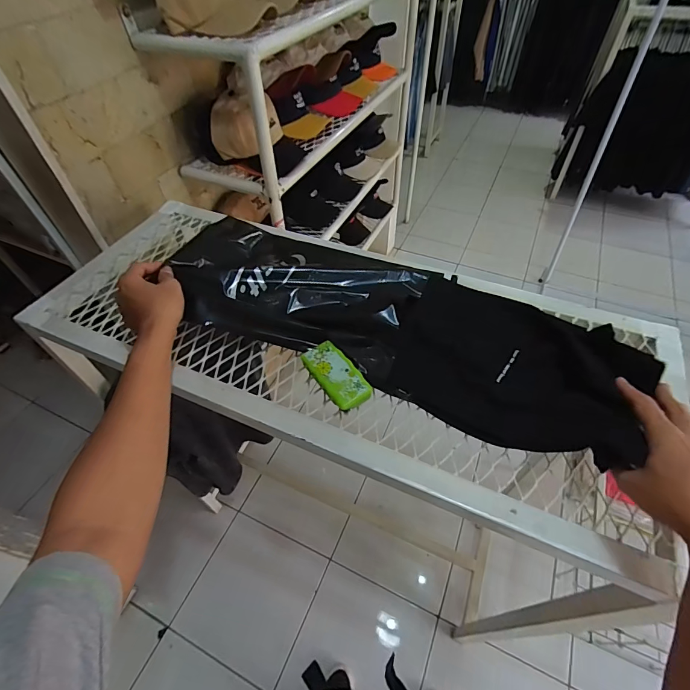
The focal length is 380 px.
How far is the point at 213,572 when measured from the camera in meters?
1.321

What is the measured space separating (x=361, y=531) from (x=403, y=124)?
163.0cm

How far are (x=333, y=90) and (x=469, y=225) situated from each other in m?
1.692

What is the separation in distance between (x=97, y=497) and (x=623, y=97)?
6.102 ft

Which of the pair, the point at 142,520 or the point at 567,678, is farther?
the point at 567,678

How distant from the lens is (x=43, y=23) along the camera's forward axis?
24.06 inches

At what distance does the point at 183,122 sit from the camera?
918 millimetres

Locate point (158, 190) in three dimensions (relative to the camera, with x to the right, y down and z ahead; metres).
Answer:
(-0.454, -0.377, 0.916)

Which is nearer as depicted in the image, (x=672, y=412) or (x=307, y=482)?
(x=672, y=412)

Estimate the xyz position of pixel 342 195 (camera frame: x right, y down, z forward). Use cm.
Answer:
(-0.8, -53.4, 134.3)

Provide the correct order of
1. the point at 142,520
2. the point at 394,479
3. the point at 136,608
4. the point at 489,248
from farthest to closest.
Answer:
1. the point at 489,248
2. the point at 136,608
3. the point at 394,479
4. the point at 142,520

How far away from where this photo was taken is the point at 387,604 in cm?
126.0

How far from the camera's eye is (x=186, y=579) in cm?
129.3

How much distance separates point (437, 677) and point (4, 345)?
7.874 ft

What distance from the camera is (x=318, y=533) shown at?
1.402 metres

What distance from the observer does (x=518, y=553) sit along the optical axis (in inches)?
53.71

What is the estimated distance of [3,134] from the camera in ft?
2.347

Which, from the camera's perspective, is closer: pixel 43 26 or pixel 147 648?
pixel 43 26

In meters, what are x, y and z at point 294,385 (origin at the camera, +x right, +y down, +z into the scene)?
(-0.073, 0.057, 0.536)

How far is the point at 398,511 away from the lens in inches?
56.12

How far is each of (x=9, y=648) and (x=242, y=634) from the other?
1.261 metres

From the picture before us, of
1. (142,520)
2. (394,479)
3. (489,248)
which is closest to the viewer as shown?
(142,520)

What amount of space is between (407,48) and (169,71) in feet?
3.141
